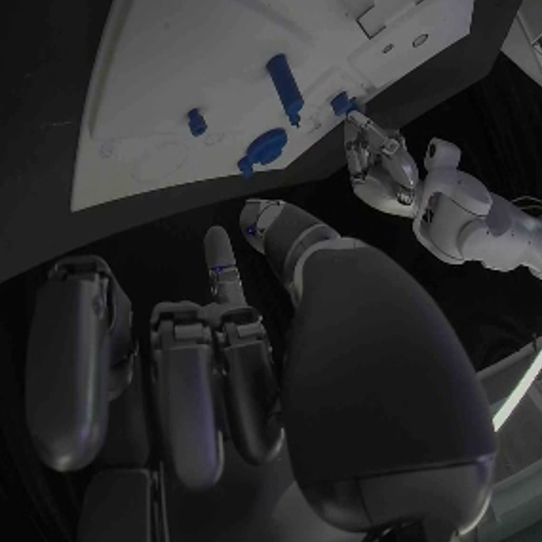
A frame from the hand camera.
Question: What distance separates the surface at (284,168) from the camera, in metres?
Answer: 0.539m from the camera.

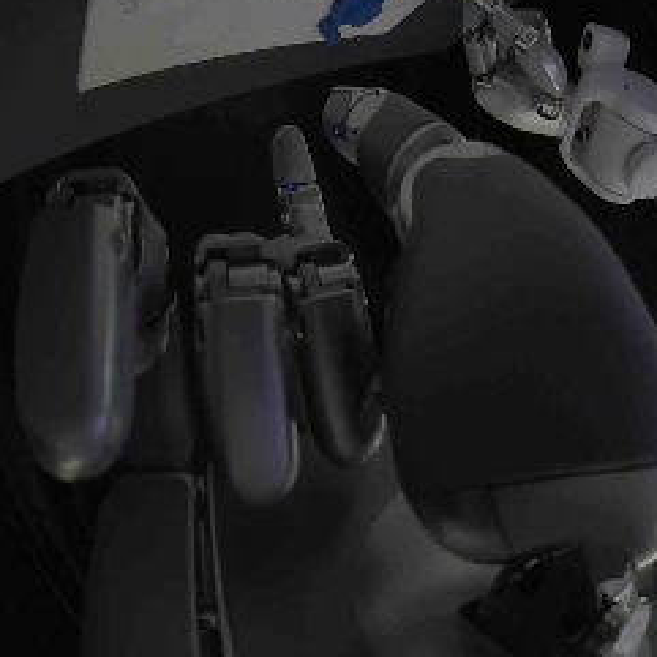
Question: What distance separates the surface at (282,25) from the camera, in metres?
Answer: 0.278m from the camera.

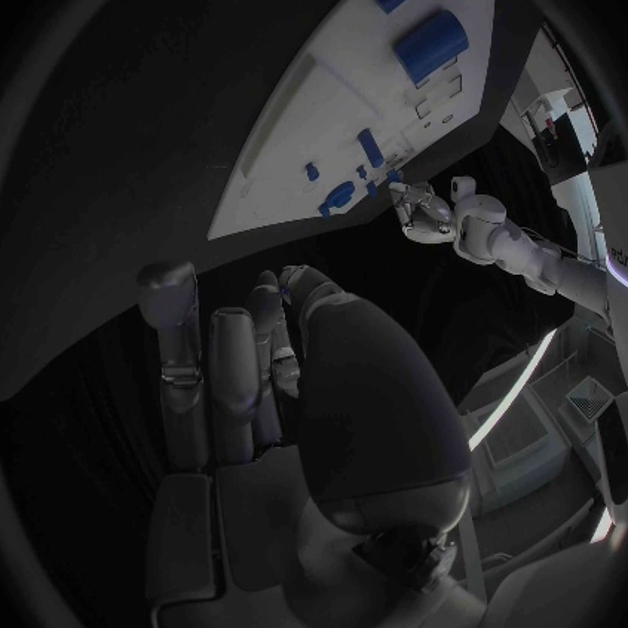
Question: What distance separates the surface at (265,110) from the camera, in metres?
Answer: 0.126m from the camera.

